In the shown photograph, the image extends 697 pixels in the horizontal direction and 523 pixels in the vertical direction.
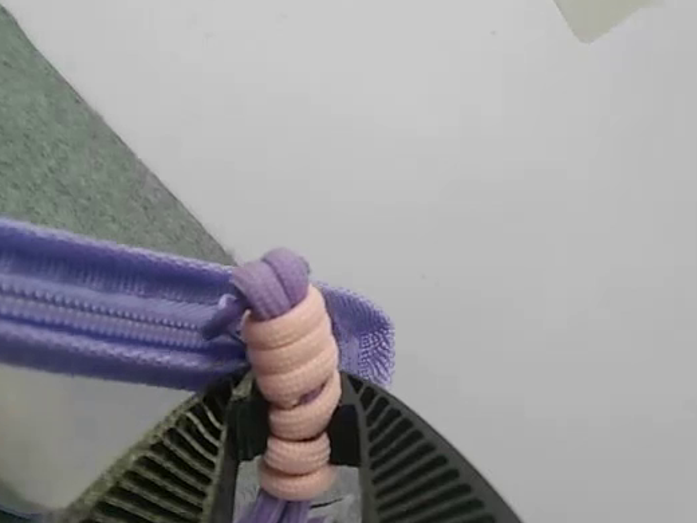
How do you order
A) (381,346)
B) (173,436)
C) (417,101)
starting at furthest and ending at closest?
(417,101) → (381,346) → (173,436)

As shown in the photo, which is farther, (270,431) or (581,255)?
(581,255)

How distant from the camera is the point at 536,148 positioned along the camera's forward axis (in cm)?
47.6

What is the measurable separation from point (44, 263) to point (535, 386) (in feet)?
1.65

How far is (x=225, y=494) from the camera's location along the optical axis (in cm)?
9.5

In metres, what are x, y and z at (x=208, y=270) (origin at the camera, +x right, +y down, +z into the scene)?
(-0.027, 0.002, 0.115)

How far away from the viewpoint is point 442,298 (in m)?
0.53

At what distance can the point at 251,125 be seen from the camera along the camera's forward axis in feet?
1.67

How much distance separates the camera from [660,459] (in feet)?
1.77

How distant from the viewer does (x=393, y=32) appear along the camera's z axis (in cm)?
46.9

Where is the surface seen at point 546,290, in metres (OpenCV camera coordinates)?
(0.166, 0.024, 0.509)

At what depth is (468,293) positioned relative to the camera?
1.709 ft

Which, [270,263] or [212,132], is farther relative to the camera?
[212,132]

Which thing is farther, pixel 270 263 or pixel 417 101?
pixel 417 101

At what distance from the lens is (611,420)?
0.54 metres

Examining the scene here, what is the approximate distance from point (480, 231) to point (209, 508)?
0.44 meters

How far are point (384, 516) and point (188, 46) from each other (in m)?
0.48

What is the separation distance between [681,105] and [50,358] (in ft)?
1.57

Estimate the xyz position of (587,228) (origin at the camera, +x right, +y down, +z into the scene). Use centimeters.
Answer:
(19.2, -2.6, 48.8)

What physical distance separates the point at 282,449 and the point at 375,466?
2.0 centimetres

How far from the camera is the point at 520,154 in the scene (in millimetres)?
479

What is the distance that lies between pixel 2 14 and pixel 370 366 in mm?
516

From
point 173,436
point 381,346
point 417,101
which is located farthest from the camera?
point 417,101
